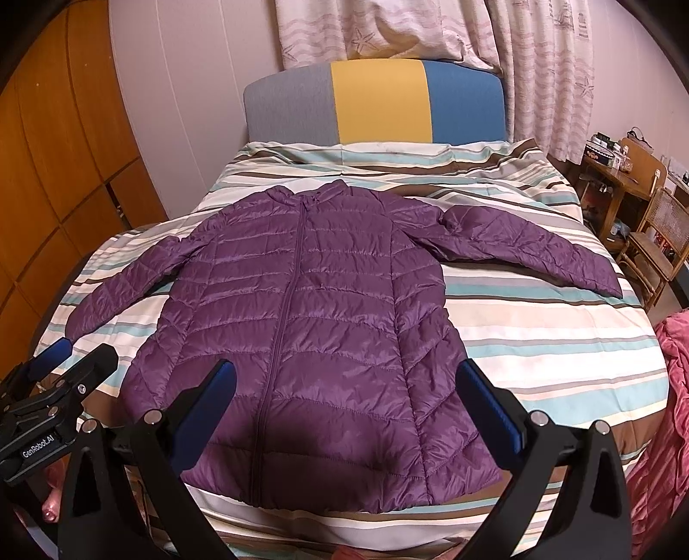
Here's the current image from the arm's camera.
(1) Tell me: pixel 127,308 or the striped bed near 538,319, which is nearer the camera?
Solution: striped bed near 538,319
(2) What's the straight distance from pixel 132,387 over to the striped bed near 538,319, in mm? Digits only.
Solution: 576
(3) Which is nearer to the camera, would you say: pixel 132,387 or pixel 189,189?
Solution: pixel 132,387
(4) From where this photo was taken, how far away is pixel 146,206, in mm? Digits only.
Solution: 1352
(5) Pixel 291,120 or pixel 316,199: which one is nearer the camera?
Solution: pixel 316,199
(6) Give the depth of pixel 386,131 relative to the camera. I need it in mm. Digits only.
Solution: 917
(7) How far is pixel 127,308 located from pixel 291,120, in mm? Digits only.
Solution: 901
